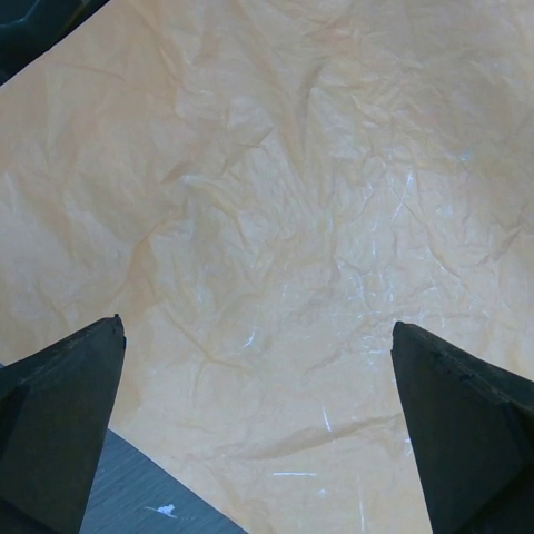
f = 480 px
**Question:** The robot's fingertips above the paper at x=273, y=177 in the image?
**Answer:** No.

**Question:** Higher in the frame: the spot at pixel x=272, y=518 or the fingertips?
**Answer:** The fingertips.

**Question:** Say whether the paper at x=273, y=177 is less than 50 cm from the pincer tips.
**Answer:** Yes.

